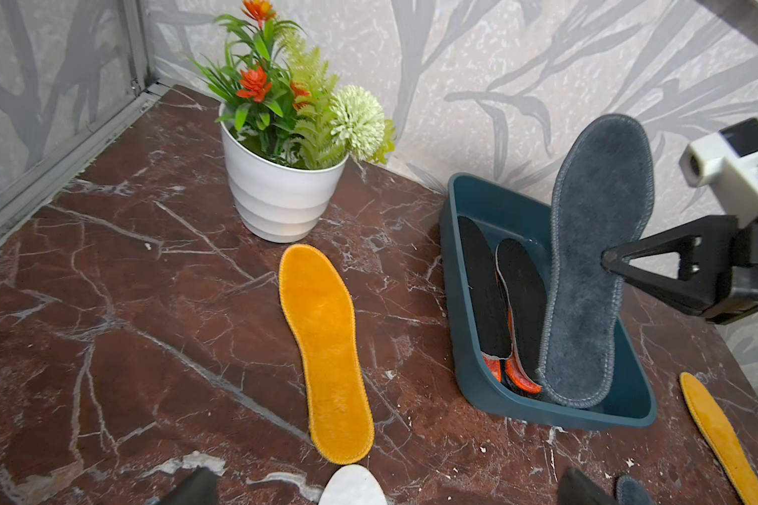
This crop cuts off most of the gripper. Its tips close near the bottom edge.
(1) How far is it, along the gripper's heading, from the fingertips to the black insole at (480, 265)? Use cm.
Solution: 38cm
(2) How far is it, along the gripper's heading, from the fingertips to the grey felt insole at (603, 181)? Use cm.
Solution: 25cm
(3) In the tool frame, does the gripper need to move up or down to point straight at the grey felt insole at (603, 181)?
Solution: up
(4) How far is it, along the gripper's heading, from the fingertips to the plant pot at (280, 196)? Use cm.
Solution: 28cm
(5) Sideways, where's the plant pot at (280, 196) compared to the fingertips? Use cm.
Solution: 11cm to the left
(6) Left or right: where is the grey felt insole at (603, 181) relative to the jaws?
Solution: right
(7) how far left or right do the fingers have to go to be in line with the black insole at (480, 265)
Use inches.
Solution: 5in to the right
